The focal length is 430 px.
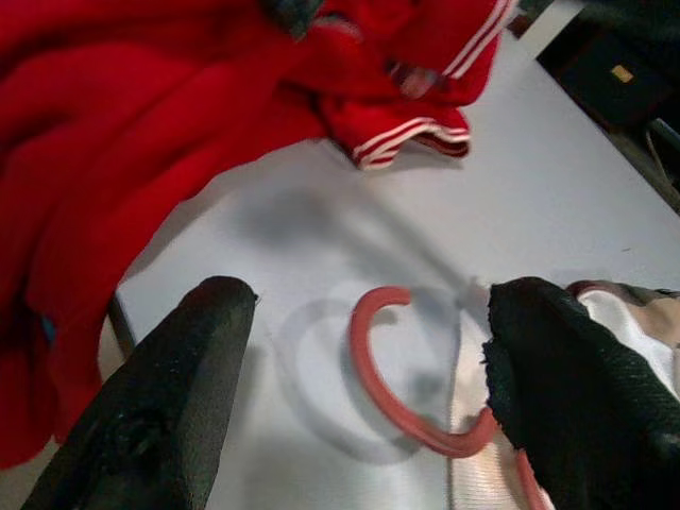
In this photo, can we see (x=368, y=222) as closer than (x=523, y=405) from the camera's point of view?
No

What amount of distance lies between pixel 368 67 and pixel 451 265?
0.115 m

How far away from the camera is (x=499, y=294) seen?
97 millimetres

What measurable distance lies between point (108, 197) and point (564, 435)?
11.8 centimetres

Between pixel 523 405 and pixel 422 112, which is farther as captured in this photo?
pixel 422 112

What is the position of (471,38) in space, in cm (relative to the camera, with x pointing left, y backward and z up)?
(-6.6, -20.9, 10.5)

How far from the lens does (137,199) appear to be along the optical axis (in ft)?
0.397

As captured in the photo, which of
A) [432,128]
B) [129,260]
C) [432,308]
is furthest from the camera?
[432,128]

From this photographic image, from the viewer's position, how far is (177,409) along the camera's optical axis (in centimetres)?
5.9

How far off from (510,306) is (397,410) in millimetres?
58

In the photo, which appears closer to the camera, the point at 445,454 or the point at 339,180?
the point at 445,454

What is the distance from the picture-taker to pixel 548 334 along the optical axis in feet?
0.254

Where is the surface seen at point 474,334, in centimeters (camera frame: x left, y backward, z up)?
(-6.1, -19.0, -3.7)

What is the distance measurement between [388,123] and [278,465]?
17.7cm

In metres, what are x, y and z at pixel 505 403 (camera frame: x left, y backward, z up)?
(-0.034, -0.086, -0.031)

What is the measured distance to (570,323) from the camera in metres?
0.073

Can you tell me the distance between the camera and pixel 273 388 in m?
0.131

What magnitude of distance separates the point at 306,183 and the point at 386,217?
4.3cm

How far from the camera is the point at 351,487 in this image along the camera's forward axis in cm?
12.3

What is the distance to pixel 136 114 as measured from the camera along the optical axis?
0.115m

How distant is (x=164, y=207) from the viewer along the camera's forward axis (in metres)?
0.129

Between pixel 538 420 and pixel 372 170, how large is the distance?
17.0cm

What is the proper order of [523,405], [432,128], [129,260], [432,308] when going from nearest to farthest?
1. [523,405]
2. [129,260]
3. [432,308]
4. [432,128]
